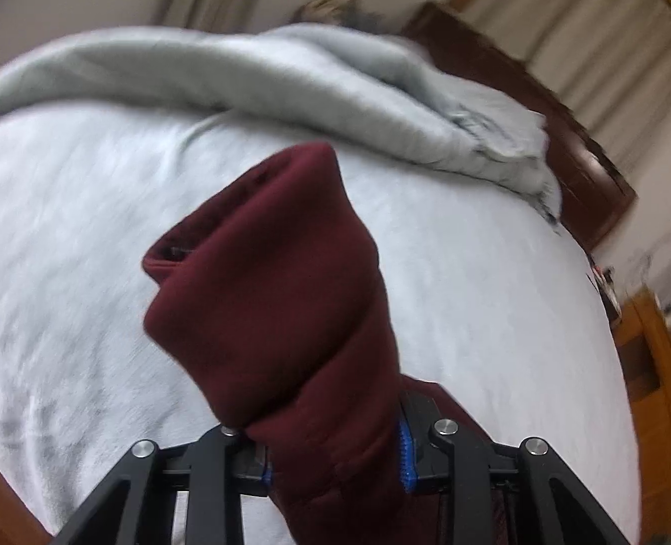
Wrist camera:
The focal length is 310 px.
The scene depth at the grey quilt at column 289, row 80 is 0.421 meters.
A string stretched from the dark wooden headboard at column 570, row 148 to the spot at pixel column 403, row 185 would measure 1.515 meters.
Relative to the camera, the spot at pixel column 217, row 109 sits at a depth of 0.408 meters.
The grey quilt at column 289, row 80 and the spot at pixel column 320, row 314 sit about 0.473 meters from each other.
The image puts the dark wooden headboard at column 570, row 148 at a depth of 1.311 meters.
Looking through the camera, the spot at pixel column 335, row 91 is about 0.476 meters away.
Relative to the camera, the spot at pixel column 144, row 69 sits at a depth of 0.294 meters.
